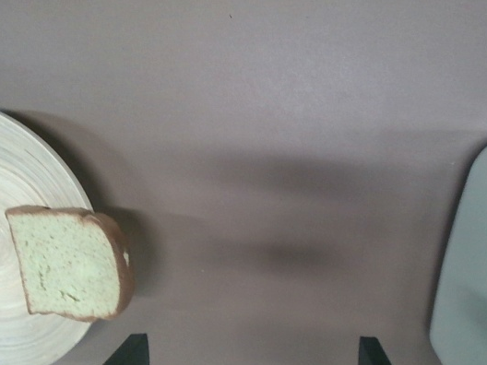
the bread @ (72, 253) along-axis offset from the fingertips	180 millimeters
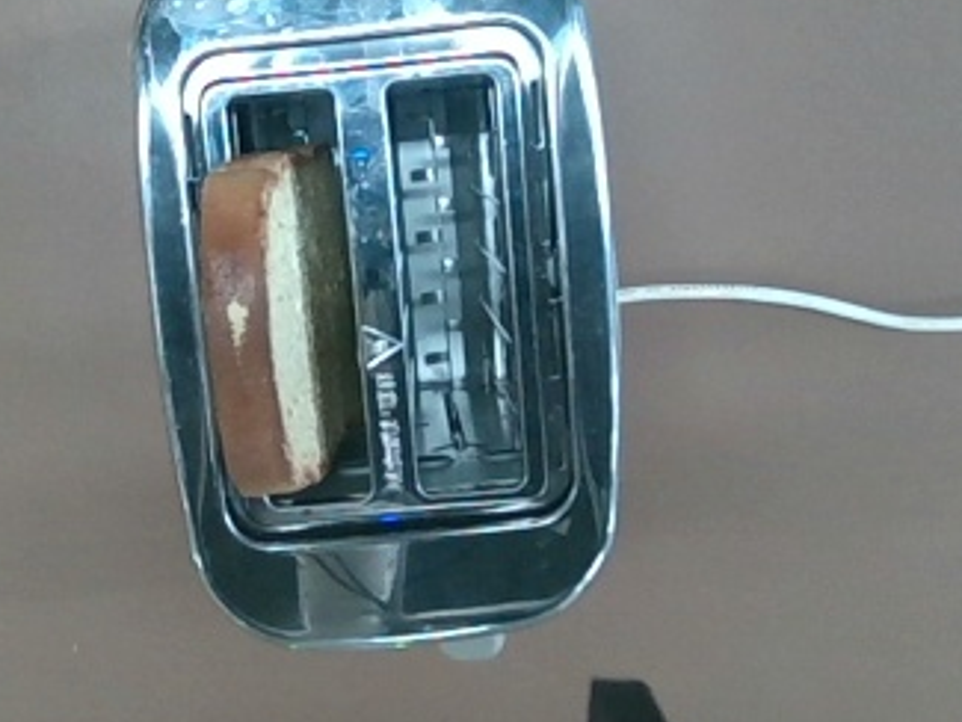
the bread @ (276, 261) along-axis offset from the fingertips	183 millimeters
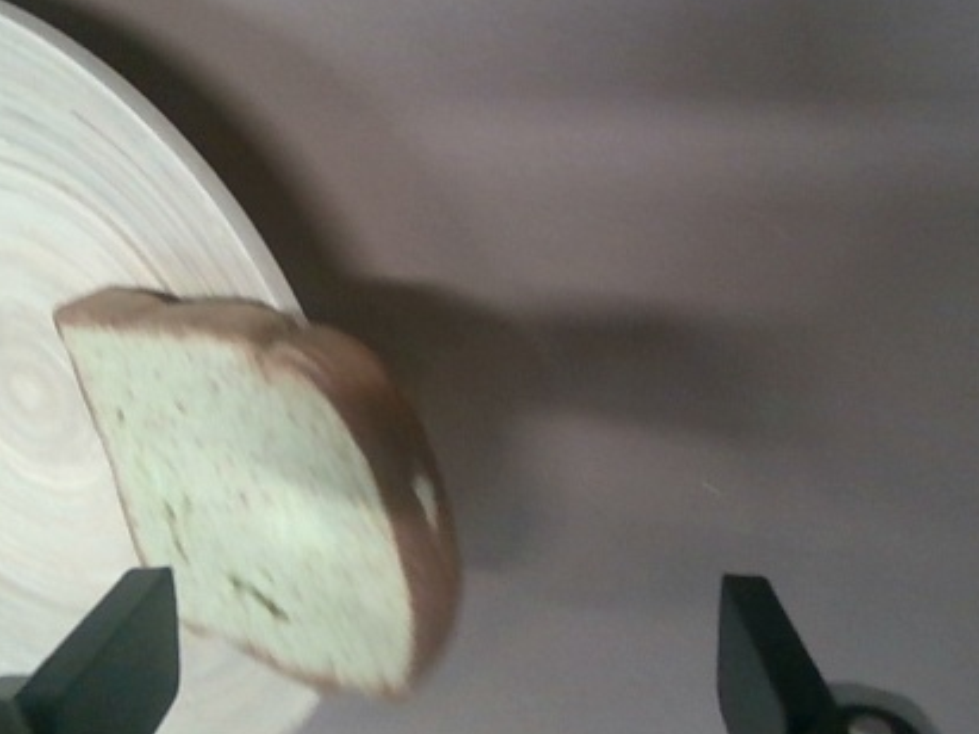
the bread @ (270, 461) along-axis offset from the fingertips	77 millimeters
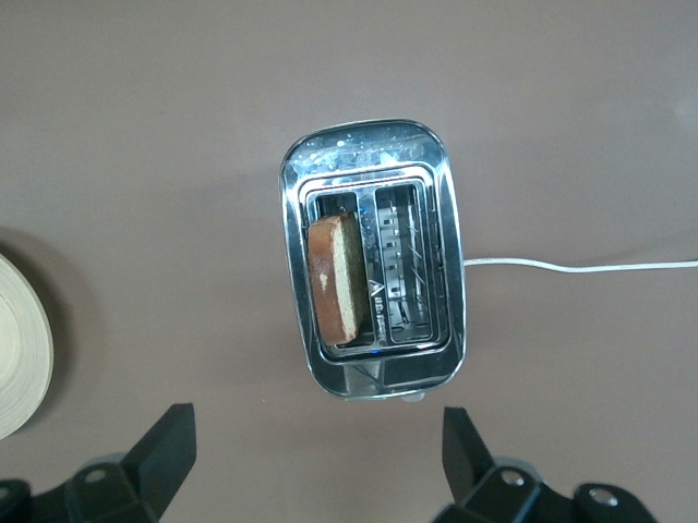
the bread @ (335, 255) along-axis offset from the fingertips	176 millimeters
